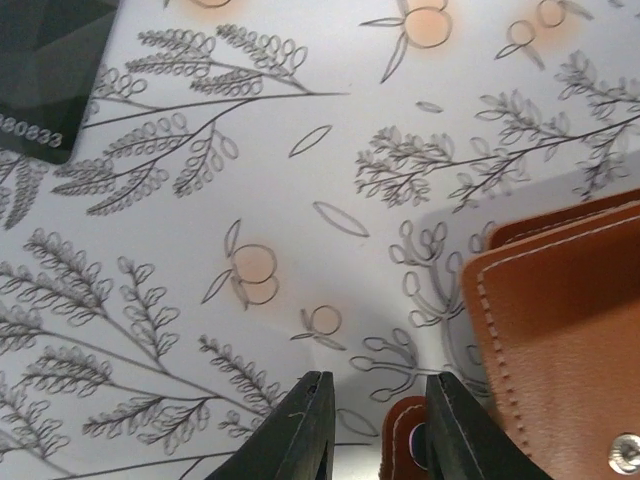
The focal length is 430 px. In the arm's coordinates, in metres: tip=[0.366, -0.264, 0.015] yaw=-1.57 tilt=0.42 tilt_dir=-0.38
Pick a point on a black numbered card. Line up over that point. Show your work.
Black numbered card: at (26, 44)
Spot straight below the gripper: (377, 384)
Error right in the picture ≈ -0.071 m
Error up in the picture ≈ 0.075 m
Picture right, in the arm's axes = (cos(yaw), sin(yaw)) = (cos(-1.57), sin(-1.57)) = (0.001, -1.000)
Picture up, in the arm's axes = (-sin(yaw), cos(yaw)) = (1.000, 0.001)
Move = error right × picture right + error up × picture up = -0.071 × (0.001, -1.000) + 0.075 × (1.000, 0.001) = (0.075, 0.071) m
New position = tip + move = (0.366, -0.264) + (0.075, 0.071) = (0.441, -0.193) m
Length of the move = √(0.075² + 0.071²) = 0.103 m
Lined up to begin with (within 0.02 m)? 0.103 ≥ 0.02, so no
